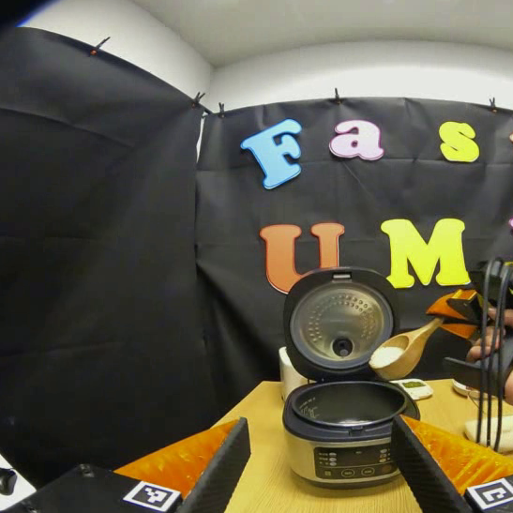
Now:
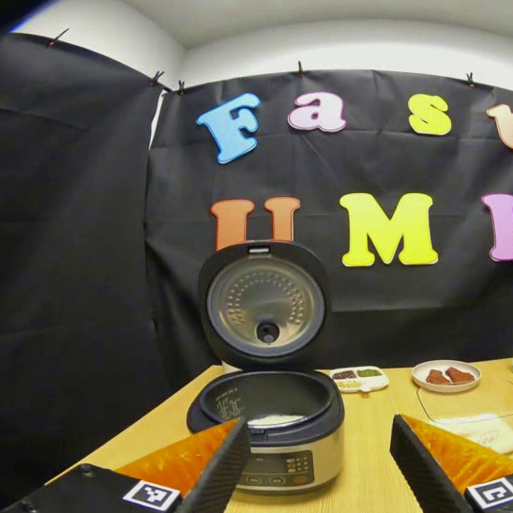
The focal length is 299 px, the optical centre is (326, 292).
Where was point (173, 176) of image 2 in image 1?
[221, 200]
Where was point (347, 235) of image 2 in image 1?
[389, 259]
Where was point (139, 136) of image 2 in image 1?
[184, 158]
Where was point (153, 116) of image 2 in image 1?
[196, 138]
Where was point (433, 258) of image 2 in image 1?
[466, 279]
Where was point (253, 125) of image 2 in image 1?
[296, 151]
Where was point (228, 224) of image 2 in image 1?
[276, 248]
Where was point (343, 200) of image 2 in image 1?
[384, 226]
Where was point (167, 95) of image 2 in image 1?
[208, 117]
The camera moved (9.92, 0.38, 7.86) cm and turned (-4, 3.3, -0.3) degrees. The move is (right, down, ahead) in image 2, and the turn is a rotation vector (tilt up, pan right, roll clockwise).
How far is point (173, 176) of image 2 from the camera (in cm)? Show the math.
Match in image 1: (221, 200)
Lens distortion: too large to triangulate
Depth: about 95.0 cm
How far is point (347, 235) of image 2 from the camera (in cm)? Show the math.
Match in image 1: (389, 259)
Lens distortion: too large to triangulate
Depth: about 97.6 cm
